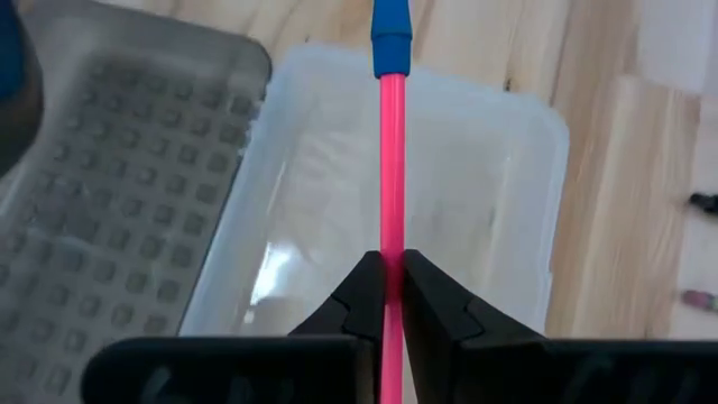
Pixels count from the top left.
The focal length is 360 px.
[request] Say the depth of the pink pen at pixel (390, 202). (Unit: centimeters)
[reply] 10.0 cm
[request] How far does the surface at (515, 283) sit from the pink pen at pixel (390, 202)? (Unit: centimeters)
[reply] 10.9 cm
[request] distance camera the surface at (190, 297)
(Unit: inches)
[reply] 6.8 in
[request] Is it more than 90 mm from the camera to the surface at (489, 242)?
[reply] Yes
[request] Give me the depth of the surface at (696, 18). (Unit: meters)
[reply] 0.209 m
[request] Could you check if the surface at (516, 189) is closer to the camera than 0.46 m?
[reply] Yes
